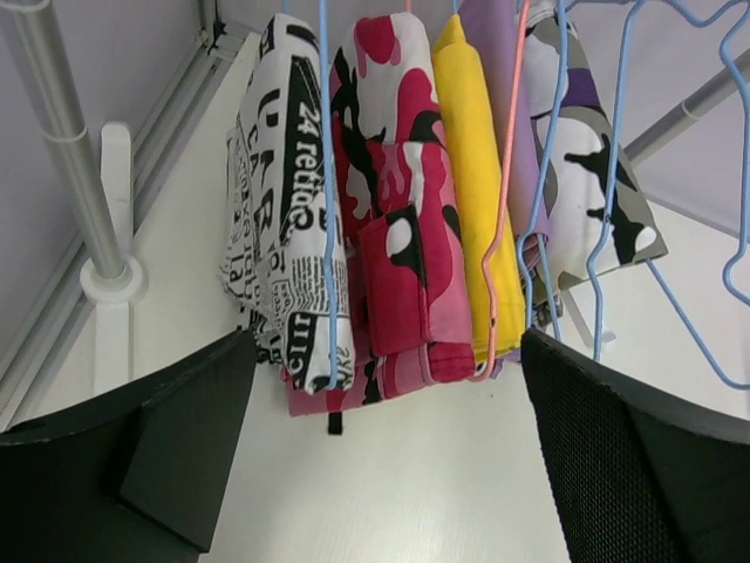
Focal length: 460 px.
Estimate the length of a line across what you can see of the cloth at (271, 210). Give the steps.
Physical size ~ 29.3 cm
Opposite edges: (263, 34), (278, 363)
Size in pixels = sqrt((278 - 263)**2 + (363 - 34)**2) = 329 px
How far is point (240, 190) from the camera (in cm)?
43.5
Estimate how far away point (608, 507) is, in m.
0.090
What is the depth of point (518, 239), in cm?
34.1
